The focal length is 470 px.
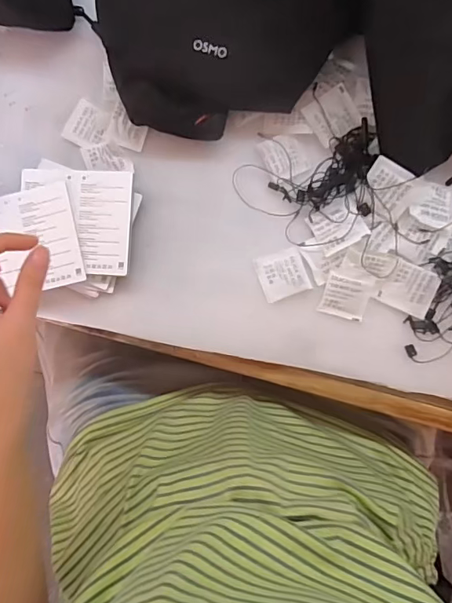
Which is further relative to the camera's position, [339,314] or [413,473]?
[413,473]

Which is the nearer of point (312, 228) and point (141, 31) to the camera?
point (141, 31)

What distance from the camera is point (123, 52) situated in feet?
1.18

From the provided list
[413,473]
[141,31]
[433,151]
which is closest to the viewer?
[141,31]

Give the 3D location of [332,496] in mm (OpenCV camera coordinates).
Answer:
(77, 145, 358)

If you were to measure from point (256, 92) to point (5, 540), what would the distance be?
1.283 feet

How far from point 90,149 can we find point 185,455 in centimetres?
28.3

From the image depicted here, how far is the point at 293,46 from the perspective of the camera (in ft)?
1.23

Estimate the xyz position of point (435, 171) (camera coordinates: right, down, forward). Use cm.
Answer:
(17.5, -11.0, 41.8)

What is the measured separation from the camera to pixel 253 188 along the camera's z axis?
41.5 cm

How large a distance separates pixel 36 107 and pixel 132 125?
3.79 inches

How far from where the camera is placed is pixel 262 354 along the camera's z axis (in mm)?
412

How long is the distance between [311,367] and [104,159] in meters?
0.26

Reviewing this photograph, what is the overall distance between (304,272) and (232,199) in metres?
0.09

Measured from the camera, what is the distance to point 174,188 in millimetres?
415

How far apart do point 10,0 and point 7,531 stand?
1.389ft

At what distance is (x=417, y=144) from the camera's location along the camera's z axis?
1.266 feet

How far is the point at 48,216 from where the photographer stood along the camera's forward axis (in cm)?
39.5

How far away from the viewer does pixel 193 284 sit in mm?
418

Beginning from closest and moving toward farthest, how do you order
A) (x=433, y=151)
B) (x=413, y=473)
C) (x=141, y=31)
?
(x=141, y=31) < (x=433, y=151) < (x=413, y=473)

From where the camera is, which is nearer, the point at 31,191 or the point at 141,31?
the point at 141,31

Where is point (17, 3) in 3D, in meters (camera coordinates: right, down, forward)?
(-0.178, -0.254, 0.379)

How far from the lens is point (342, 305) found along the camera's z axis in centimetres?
41.4
